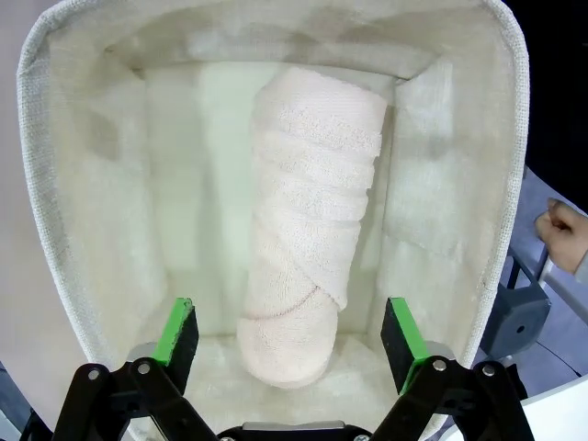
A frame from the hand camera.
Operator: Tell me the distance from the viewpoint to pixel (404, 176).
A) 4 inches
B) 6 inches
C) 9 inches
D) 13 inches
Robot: C
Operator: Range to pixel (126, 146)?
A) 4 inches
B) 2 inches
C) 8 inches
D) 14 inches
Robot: C
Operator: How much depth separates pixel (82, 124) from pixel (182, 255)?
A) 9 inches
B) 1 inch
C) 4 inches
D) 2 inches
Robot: C
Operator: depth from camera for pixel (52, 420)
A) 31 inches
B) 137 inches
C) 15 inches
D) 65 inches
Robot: C
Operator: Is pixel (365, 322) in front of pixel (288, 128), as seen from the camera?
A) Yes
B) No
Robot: B
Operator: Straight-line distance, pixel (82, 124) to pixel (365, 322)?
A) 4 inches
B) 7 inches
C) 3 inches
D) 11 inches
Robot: D
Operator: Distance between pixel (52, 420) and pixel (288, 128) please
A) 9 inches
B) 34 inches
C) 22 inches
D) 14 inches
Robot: C
